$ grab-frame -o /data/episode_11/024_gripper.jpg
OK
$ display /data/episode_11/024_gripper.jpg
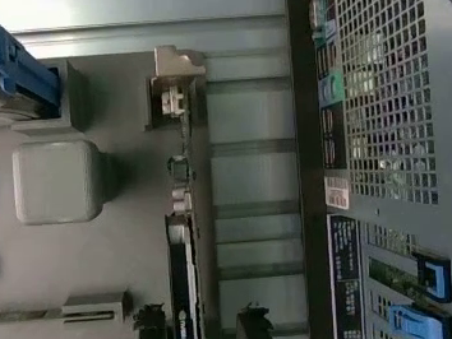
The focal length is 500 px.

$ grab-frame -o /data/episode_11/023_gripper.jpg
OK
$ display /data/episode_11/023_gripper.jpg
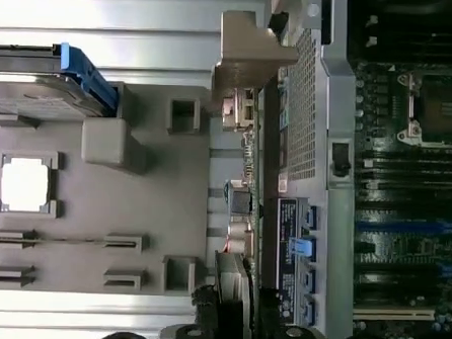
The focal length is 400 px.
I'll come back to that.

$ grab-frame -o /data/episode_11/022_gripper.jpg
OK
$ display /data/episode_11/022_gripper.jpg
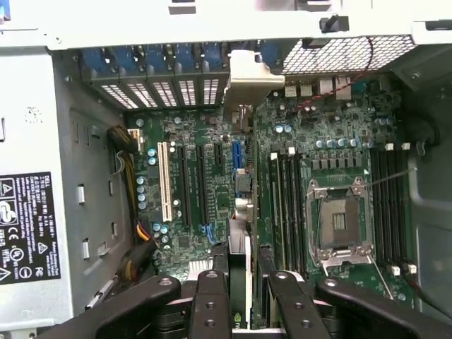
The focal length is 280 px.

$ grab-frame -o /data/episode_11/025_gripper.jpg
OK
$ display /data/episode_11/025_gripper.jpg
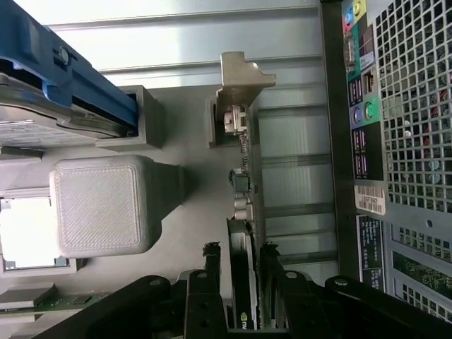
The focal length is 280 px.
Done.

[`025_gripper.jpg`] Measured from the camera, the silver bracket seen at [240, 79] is 10 cm away.
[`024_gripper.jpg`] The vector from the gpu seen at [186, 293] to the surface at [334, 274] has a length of 11 cm.
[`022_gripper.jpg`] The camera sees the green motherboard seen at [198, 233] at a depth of 31 cm.
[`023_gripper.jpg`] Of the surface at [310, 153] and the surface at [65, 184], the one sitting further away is the surface at [65, 184].
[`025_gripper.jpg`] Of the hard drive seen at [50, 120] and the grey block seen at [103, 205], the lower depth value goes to the grey block.
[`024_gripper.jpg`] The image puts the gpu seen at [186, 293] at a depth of 24 cm.
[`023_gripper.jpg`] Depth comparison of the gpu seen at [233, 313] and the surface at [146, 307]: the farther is the surface at [146, 307].
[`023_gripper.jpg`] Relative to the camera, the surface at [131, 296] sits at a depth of 39 cm.
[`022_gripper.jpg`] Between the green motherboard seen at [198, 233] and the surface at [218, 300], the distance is 23 cm.
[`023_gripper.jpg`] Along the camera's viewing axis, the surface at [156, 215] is 39 cm out.
